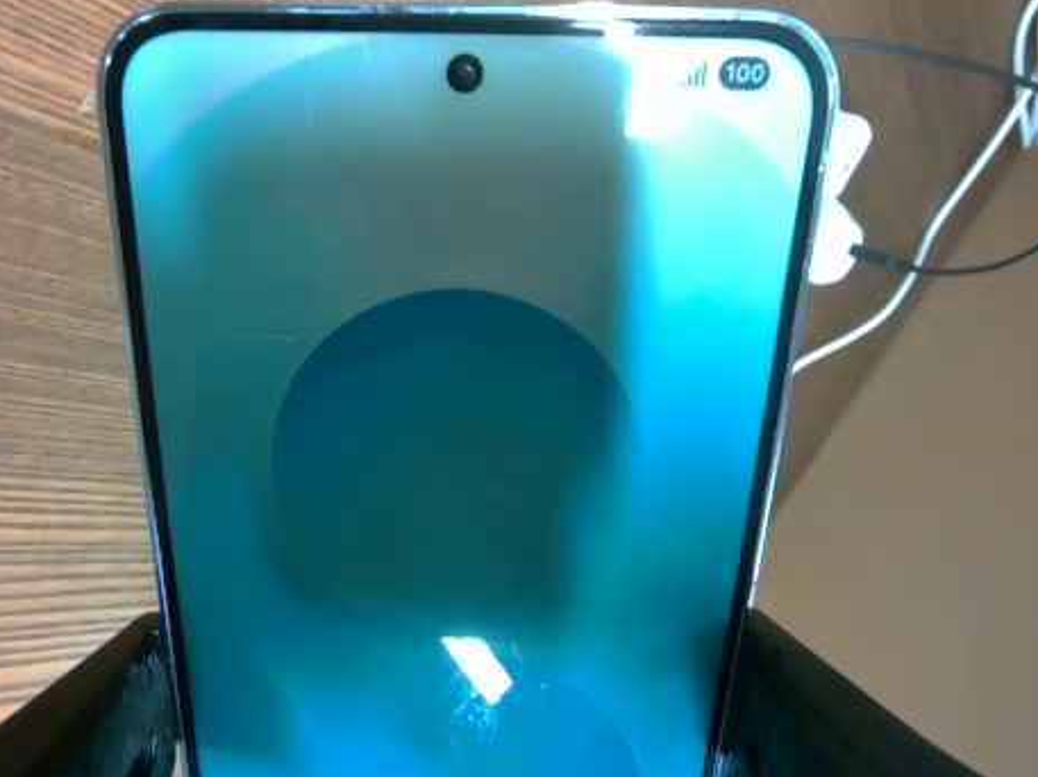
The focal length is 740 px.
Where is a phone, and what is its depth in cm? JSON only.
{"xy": [462, 205], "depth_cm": 7.5}
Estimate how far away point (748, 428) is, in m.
0.08
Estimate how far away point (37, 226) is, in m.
0.23
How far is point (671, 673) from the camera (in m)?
0.09
